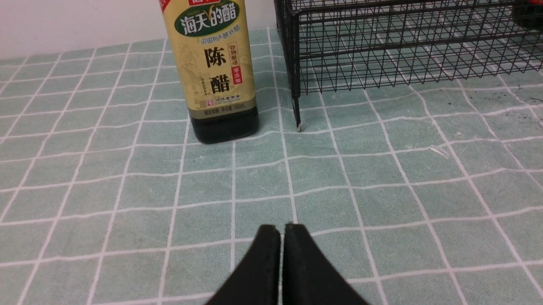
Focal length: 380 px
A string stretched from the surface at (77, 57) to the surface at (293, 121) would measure 13.3 in.
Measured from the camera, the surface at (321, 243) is 10.9 in away.
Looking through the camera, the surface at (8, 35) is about 20.6 in away.
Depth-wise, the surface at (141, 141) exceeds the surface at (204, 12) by 3.8 in.
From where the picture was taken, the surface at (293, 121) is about 15.2 in away.
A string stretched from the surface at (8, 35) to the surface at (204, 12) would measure 15.7 in.
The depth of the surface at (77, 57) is 20.8 in.
